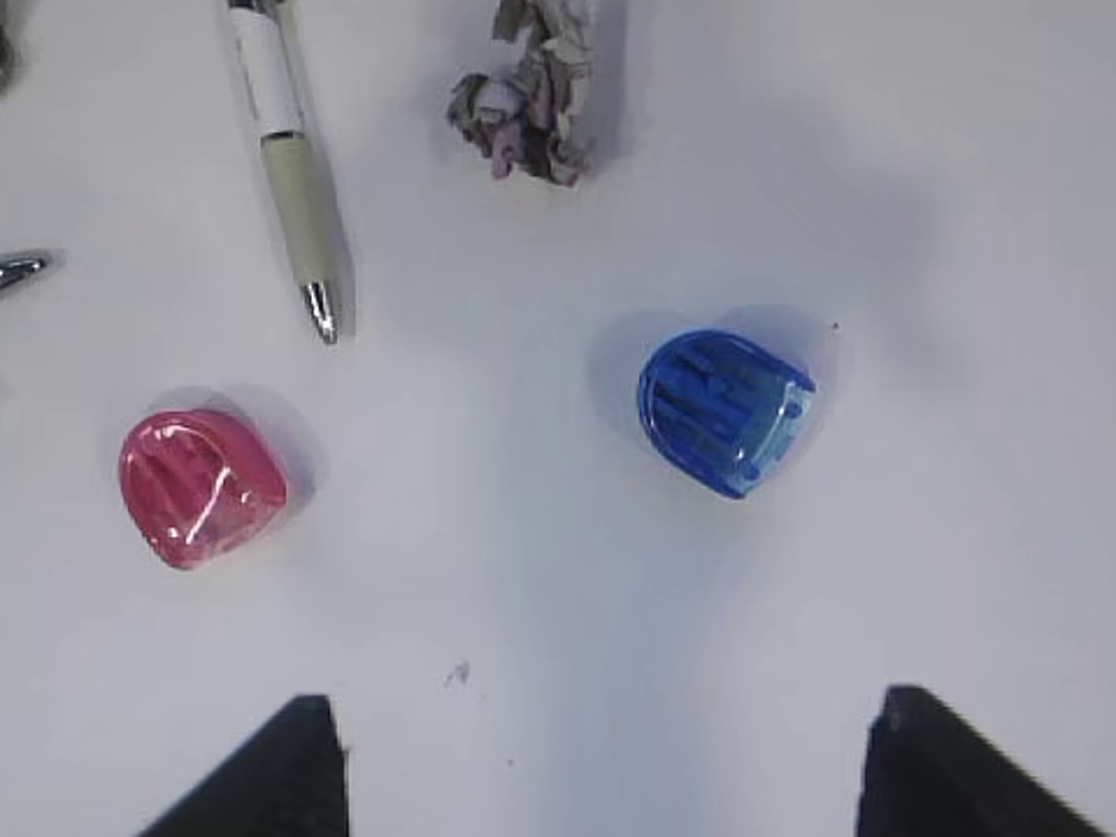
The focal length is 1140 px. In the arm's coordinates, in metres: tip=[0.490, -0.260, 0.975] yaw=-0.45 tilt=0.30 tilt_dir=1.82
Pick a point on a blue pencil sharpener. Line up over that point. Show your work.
Blue pencil sharpener: pixel (724, 405)
Going straight down, the gripper lands at: (715, 458)
Gap right in the image ~ 0.002 m
Gap up in the image ~ 0.012 m
Image right, in the arm's axes = (cos(yaw), sin(yaw)) = (cos(-0.45), sin(-0.45)) = (0.900, -0.435)
Image up, in the arm's axes = (-sin(yaw), cos(yaw)) = (0.435, 0.900)
Move = gap right * image right + gap up * image up = 0.002 * (0.900, -0.435) + 0.012 * (0.435, 0.900) = (0.007, 0.010) m
Target = tip + move = (0.490, -0.260) + (0.007, 0.010) = (0.497, -0.250) m
Distance to move = sqrt(0.007**2 + 0.010**2) = 0.012 m
Lined up before moving (within 0.02 m)? 0.012 < 0.02, so yes
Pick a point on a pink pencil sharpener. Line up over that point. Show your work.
Pink pencil sharpener: pixel (201, 480)
Going straight down, the gripper lands at: (715, 458)
Gap right in the image ~ -0.136 m
Gap up in the image ~ -0.011 m
Image right, in the arm's axes = (cos(yaw), sin(yaw)) = (cos(-0.45), sin(-0.45)) = (0.900, -0.435)
Image up, in the arm's axes = (-sin(yaw), cos(yaw)) = (0.435, 0.900)
Move = gap right * image right + gap up * image up = -0.136 * (0.900, -0.435) + (-0.011) * (0.435, 0.900) = (-0.127, 0.049) m
Target = tip + move = (0.490, -0.260) + (-0.127, 0.049) = (0.363, -0.211) m
Distance to move = sqrt((-0.127)**2 + 0.049**2) = 0.136 m
Lined up before moving (within 0.02 m)? 0.136 >= 0.02, so no
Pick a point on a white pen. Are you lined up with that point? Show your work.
White pen: pixel (305, 208)
Going straight down, the gripper lands at: (715, 458)
Gap right in the image ~ -0.109 m
Gap up in the image ~ 0.060 m
Image right, in the arm's axes = (cos(yaw), sin(yaw)) = (cos(-0.45), sin(-0.45)) = (0.900, -0.435)
Image up, in the arm's axes = (-sin(yaw), cos(yaw)) = (0.435, 0.900)
Move = gap right * image right + gap up * image up = -0.109 * (0.900, -0.435) + 0.060 * (0.435, 0.900) = (-0.072, 0.101) m
Target = tip + move = (0.490, -0.260) + (-0.072, 0.101) = (0.418, -0.159) m
Distance to move = sqrt((-0.072)**2 + 0.101**2) = 0.124 m
Lined up (within 0.02 m)? 0.124 >= 0.02, so no
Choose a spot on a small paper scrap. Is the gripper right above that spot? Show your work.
Small paper scrap: pixel (517, 115)
Going straight down, the gripper lands at: (715, 458)
Gap right in the image ~ -0.050 m
Gap up in the image ~ 0.081 m
Image right, in the arm's axes = (cos(yaw), sin(yaw)) = (cos(-0.45), sin(-0.45)) = (0.900, -0.435)
Image up, in the arm's axes = (-sin(yaw), cos(yaw)) = (0.435, 0.900)
Move = gap right * image right + gap up * image up = -0.050 * (0.900, -0.435) + 0.081 * (0.435, 0.900) = (-0.010, 0.095) m
Target = tip + move = (0.490, -0.260) + (-0.010, 0.095) = (0.480, -0.165) m
Distance to move = sqrt((-0.010)**2 + 0.095**2) = 0.096 m
Lined up (within 0.02 m)? 0.096 >= 0.02, so no
